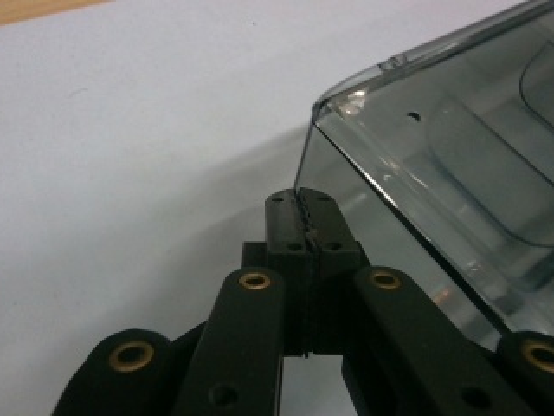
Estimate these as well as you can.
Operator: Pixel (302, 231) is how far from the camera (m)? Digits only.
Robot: 0.086
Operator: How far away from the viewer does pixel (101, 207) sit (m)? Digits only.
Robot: 0.141
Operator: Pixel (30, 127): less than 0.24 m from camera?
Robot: yes
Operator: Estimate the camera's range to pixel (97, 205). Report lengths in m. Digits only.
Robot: 0.142
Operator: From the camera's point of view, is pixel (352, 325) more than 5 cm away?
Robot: yes
